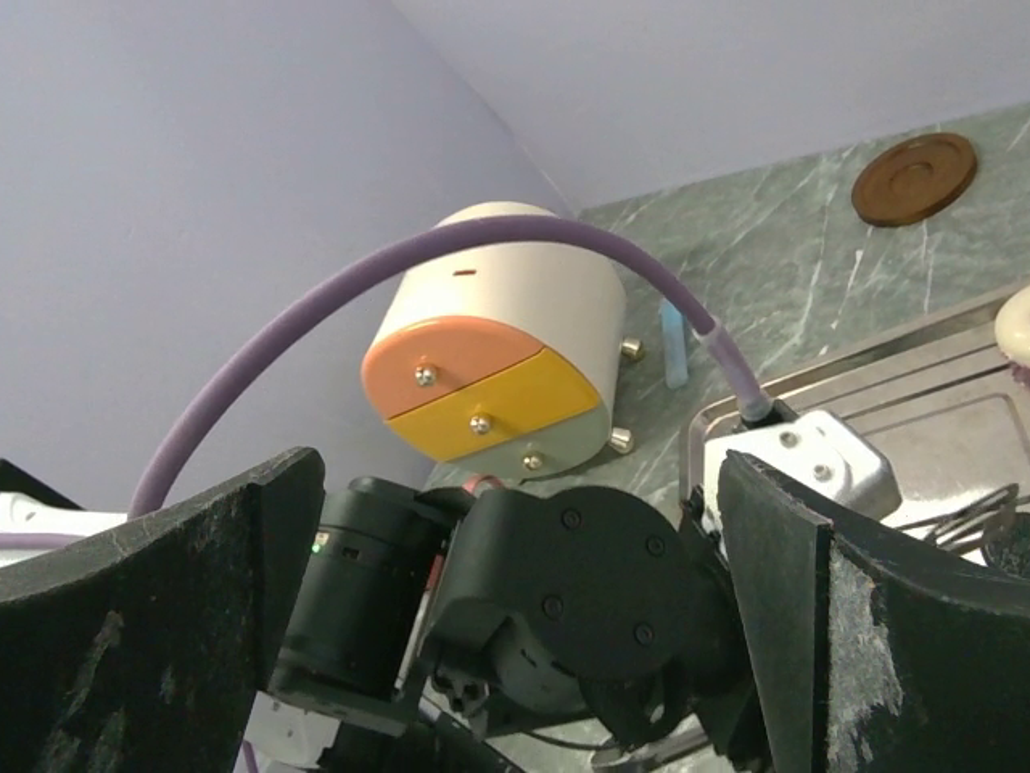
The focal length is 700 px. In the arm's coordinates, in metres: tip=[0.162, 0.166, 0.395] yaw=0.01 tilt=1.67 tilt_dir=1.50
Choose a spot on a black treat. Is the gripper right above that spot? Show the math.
Black treat: pixel (1022, 540)
Going straight down, the gripper lands: below the image
Offset right in the image ≈ 0.076 m
Offset up in the image ≈ 0.149 m
Image right, in the arm's axes = (cos(yaw), sin(yaw)) = (cos(0.01), sin(0.01)) = (1.000, 0.010)
Image up, in the arm's axes = (-sin(yaw), cos(yaw)) = (-0.010, 1.000)
Move = offset right * image right + offset up * image up = 0.076 * (1.000, 0.010) + 0.149 * (-0.010, 1.000) = (0.075, 0.150) m
Target = tip + move = (0.162, 0.166) + (0.075, 0.150) = (0.237, 0.316) m
Distance to move = sqrt(0.075^2 + 0.150^2) = 0.168 m
Lined up (within 0.02 m)? 0.168 >= 0.02, so no
